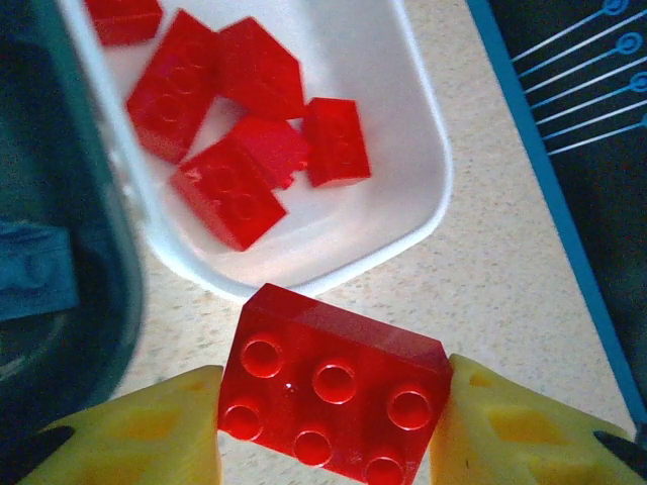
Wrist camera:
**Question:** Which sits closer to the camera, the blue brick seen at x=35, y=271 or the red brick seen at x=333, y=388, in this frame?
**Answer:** Between the blue brick seen at x=35, y=271 and the red brick seen at x=333, y=388, the one more in the foreground is the red brick.

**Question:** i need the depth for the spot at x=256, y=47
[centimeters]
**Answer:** In camera coordinates, the spot at x=256, y=47 has a depth of 17.9 centimetres.

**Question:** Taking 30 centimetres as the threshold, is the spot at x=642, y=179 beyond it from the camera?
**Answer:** yes

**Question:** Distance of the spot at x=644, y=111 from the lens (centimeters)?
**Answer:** The camera is separated from the spot at x=644, y=111 by 36.5 centimetres.

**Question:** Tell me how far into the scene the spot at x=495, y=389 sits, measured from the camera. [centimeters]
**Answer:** The estimated depth of the spot at x=495, y=389 from the camera is 7.6 centimetres.

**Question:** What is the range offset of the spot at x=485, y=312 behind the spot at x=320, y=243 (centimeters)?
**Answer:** The range offset of the spot at x=485, y=312 beyond the spot at x=320, y=243 is 8.3 centimetres.

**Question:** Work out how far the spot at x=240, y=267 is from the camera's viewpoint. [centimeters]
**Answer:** The distance between the camera and the spot at x=240, y=267 comes out to 20.6 centimetres.

